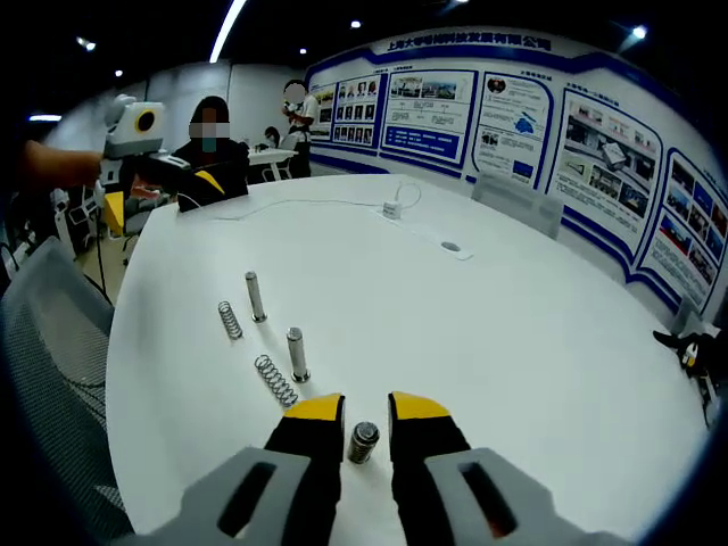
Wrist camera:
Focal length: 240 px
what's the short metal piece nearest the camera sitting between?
it's between the two yellow-tipped jaws of the gripper.

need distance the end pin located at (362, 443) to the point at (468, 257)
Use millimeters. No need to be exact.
408 mm

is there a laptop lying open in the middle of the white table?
no, there isn't

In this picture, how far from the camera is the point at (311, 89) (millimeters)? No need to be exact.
3384 mm

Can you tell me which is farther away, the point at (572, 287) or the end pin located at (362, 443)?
the point at (572, 287)

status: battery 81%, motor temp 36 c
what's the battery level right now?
81%

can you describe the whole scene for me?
it's a wide, fisheye view of a big white table in a room with blue and white display panels along the wall. a few small metal parts, including springs and pins, lie on the table in front of a black and yellow gripper. some people and another gripper-like device are visible toward the back left.

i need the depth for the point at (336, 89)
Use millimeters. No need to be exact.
2897 mm

